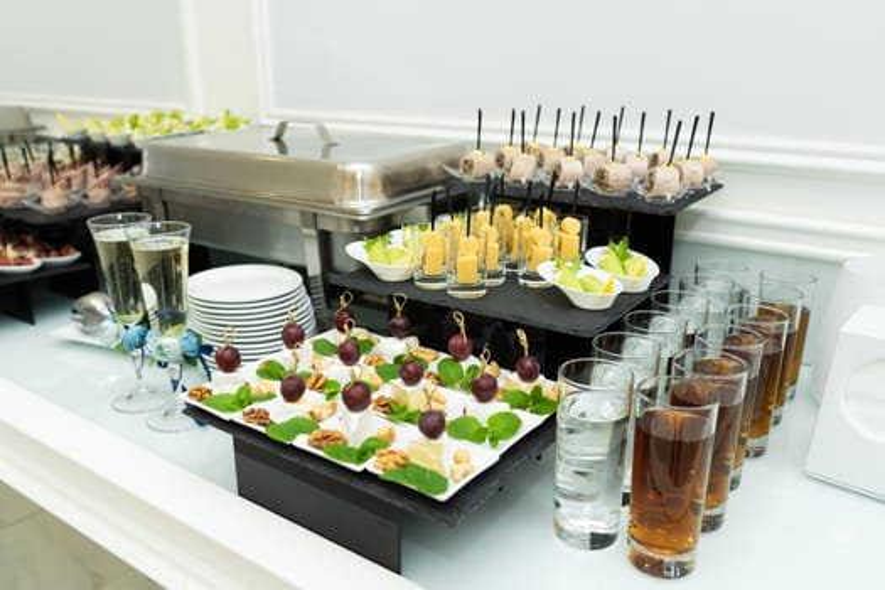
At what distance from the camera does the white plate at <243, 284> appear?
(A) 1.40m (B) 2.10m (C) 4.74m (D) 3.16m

A

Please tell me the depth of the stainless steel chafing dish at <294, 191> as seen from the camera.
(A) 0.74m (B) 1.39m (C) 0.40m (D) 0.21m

B

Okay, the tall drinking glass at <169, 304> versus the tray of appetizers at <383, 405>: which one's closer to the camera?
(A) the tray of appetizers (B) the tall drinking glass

A

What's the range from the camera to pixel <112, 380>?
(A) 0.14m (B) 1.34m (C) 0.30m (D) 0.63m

B

